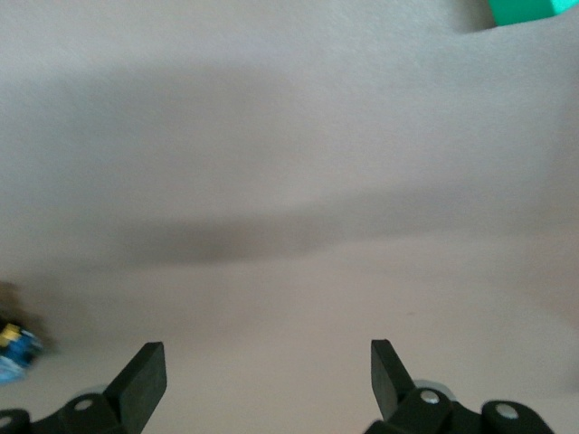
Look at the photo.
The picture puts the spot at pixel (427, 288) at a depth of 295 mm.
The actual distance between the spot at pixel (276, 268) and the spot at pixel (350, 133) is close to 119 mm.
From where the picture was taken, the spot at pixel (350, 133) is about 238 mm away.
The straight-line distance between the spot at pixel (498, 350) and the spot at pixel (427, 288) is 110 mm.
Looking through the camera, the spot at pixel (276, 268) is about 280 mm away.
